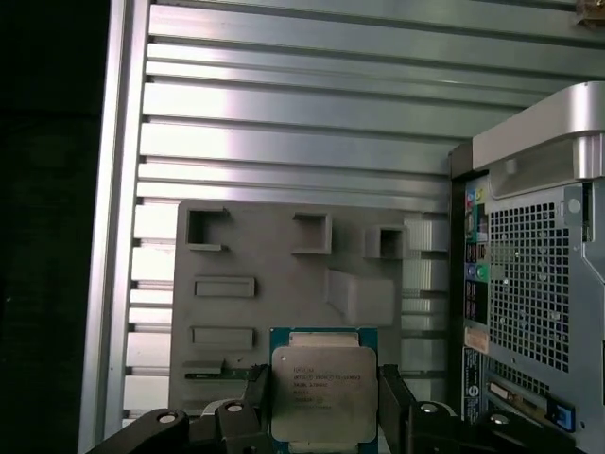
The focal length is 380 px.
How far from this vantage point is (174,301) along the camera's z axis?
342 millimetres

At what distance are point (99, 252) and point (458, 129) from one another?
1.212 ft

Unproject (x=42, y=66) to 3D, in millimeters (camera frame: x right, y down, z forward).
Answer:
(-791, -504, 1129)

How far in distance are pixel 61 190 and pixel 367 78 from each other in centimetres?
109.2

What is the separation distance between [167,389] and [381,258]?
0.23 m

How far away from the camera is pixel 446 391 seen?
0.36 meters

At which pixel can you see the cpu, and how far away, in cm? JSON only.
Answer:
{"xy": [321, 388], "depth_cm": 14.8}

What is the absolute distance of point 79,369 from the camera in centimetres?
110.0

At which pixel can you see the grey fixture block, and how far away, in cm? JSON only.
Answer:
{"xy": [269, 260], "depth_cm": 35.2}

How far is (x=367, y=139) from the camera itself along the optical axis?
1.224ft

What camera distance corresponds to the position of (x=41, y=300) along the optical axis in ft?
3.64

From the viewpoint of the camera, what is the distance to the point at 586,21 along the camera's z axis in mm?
398

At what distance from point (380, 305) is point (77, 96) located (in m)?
1.26

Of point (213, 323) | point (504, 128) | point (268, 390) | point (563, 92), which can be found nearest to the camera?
point (268, 390)

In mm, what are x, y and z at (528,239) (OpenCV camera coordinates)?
(166, 6, 272)

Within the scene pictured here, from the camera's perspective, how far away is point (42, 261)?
111.5cm

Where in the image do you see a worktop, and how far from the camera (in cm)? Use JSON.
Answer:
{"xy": [285, 124], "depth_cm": 36.7}

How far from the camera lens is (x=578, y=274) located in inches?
8.90

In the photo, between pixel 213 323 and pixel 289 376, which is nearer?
pixel 289 376

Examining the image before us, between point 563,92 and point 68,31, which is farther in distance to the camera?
point 68,31
